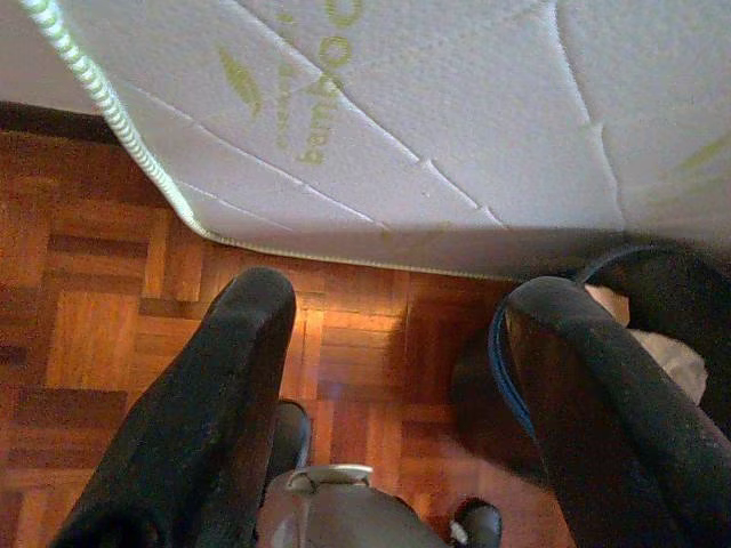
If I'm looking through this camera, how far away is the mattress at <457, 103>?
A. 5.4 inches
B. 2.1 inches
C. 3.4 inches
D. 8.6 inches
D
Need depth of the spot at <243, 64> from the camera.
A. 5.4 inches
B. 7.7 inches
B
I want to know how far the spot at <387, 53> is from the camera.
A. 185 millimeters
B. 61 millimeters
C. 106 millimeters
A
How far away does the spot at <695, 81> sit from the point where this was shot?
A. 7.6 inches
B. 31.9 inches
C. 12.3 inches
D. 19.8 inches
A
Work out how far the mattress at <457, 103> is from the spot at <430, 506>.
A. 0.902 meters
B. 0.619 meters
B
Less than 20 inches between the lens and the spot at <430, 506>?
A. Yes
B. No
B
